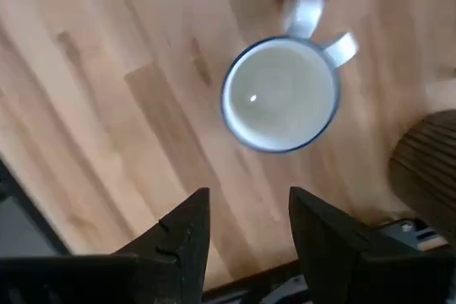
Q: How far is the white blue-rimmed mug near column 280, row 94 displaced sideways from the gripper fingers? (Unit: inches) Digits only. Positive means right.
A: 1.9
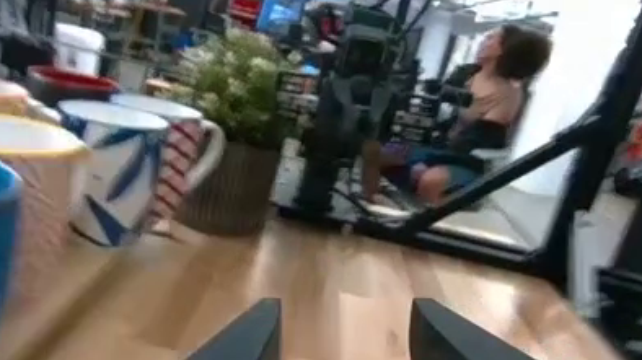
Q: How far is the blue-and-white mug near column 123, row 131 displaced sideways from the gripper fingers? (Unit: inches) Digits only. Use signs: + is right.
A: -5.9
